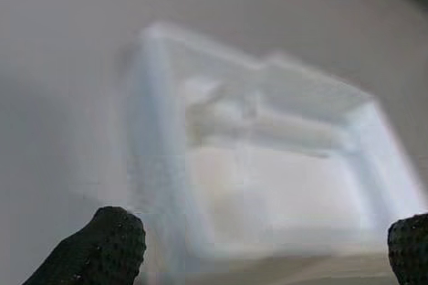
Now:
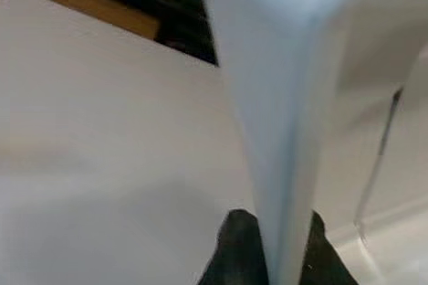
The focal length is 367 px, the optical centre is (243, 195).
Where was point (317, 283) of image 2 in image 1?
on the gripper
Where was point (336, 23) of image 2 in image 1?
moved
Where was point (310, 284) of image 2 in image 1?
on the gripper
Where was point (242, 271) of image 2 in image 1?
on the gripper
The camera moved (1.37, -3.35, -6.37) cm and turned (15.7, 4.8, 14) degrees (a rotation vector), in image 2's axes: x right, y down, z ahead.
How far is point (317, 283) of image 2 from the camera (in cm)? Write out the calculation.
Same point in image 1: it moves with the camera, so can't triangulate
Depth ~ 6.3 cm
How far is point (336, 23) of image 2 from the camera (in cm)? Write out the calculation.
Same point in image 1: it moved, so can't triangulate
Depth ~ 5.8 cm
